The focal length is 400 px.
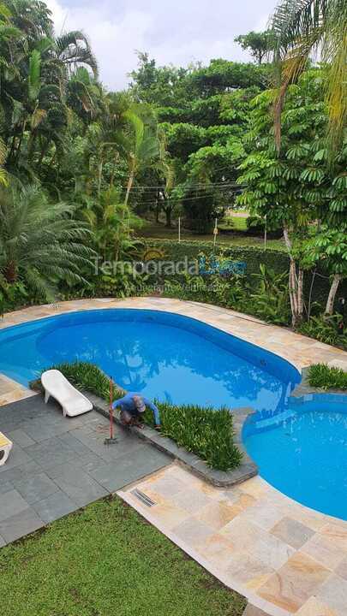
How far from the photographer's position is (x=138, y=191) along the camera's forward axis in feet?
79.4

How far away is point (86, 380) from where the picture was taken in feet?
26.4

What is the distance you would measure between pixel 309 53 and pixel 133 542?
6.61 m

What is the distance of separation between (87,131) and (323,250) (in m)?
10.2

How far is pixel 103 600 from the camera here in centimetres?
372

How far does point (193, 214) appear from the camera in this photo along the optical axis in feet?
86.9

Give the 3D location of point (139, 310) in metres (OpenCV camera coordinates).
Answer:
(-1.22, 0.11, 14.38)

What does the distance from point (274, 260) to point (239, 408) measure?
7.40 m

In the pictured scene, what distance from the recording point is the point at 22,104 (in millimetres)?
12688

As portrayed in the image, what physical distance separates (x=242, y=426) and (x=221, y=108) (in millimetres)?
18735

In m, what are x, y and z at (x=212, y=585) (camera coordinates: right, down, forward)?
(0.37, 2.69, 3.90)

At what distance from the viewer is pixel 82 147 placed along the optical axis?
15.7 m

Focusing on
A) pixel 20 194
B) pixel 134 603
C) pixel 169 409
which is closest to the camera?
pixel 134 603

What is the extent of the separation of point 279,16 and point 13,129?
36.8 feet

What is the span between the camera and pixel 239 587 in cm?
389

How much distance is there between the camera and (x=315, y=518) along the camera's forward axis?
16.1ft

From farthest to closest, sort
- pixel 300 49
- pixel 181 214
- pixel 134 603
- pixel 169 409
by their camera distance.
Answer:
pixel 181 214, pixel 169 409, pixel 300 49, pixel 134 603

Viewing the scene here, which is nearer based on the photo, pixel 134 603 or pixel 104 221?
pixel 134 603

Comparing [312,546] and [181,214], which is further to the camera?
[181,214]

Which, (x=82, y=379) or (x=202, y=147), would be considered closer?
(x=82, y=379)

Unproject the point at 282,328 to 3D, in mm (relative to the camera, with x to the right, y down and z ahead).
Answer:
(3312, 639, 12266)

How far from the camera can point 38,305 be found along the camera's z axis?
48.3 ft

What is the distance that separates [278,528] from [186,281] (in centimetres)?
1226
